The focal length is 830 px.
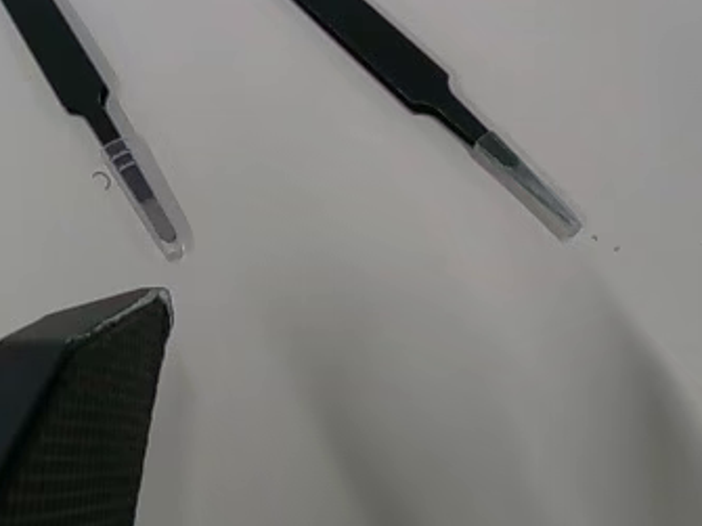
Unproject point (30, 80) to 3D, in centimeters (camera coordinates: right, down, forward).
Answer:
(-6.3, -3.6, 16.4)

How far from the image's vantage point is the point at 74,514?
7.3 centimetres

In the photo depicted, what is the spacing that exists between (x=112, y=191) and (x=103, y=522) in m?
0.081

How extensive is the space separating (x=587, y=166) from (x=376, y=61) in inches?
1.72

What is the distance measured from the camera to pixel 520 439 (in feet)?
0.410

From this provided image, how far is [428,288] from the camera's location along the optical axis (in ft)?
0.447

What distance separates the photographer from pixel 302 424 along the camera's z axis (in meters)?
0.130

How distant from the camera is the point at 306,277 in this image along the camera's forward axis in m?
0.139

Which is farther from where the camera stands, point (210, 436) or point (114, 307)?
point (210, 436)

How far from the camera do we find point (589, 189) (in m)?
0.140

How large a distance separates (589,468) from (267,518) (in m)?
0.048

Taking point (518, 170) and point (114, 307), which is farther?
point (518, 170)

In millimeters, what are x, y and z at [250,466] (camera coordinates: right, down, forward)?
(-15, 31, 128)

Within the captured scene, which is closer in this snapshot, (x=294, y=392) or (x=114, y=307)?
(x=114, y=307)

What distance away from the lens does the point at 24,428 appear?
0.065m

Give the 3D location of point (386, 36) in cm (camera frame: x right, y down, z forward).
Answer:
(0.7, -4.3, 15.6)

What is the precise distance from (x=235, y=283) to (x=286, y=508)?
3.8 cm

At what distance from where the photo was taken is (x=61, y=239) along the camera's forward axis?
0.148 m

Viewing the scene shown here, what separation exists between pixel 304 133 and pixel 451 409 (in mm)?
57

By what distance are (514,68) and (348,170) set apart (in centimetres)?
3.7

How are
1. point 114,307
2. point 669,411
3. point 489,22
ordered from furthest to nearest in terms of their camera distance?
point 489,22
point 669,411
point 114,307

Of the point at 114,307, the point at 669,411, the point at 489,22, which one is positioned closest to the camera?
the point at 114,307

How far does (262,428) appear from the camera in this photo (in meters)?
0.130
